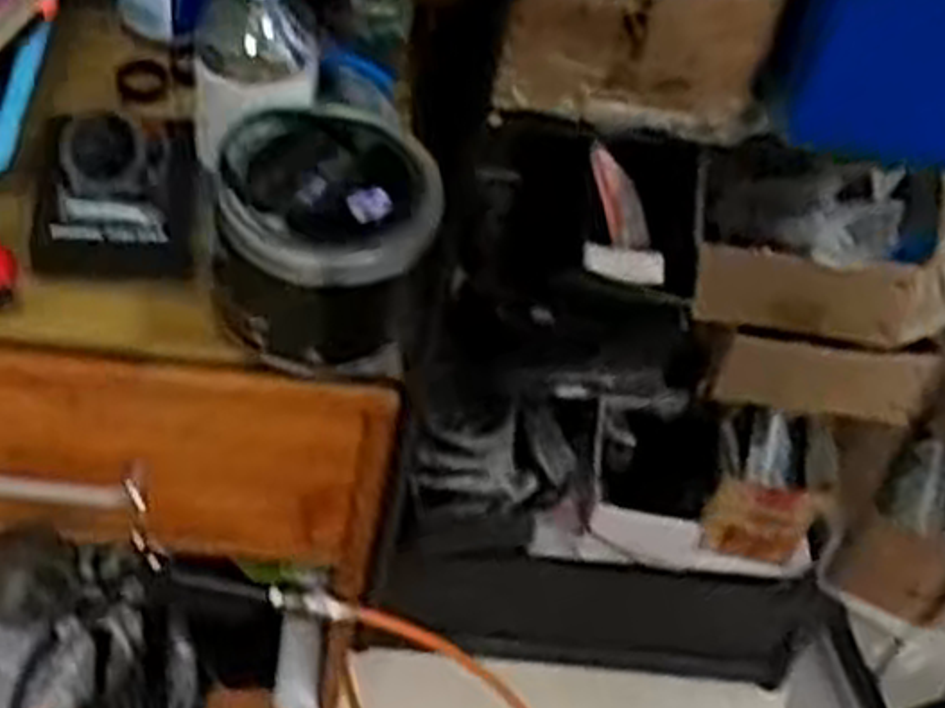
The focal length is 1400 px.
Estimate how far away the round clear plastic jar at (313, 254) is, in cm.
80.9
